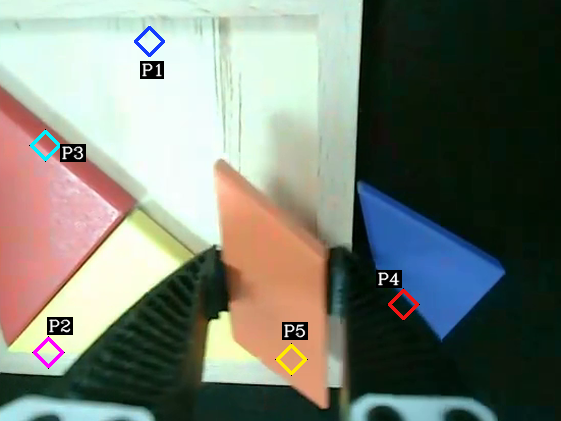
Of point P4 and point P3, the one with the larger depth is point P3.
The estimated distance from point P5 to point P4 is 4.2 cm.
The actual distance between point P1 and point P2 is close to 10.8 cm.
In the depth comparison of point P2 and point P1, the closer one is point P1.
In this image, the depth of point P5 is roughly 13.2 cm.
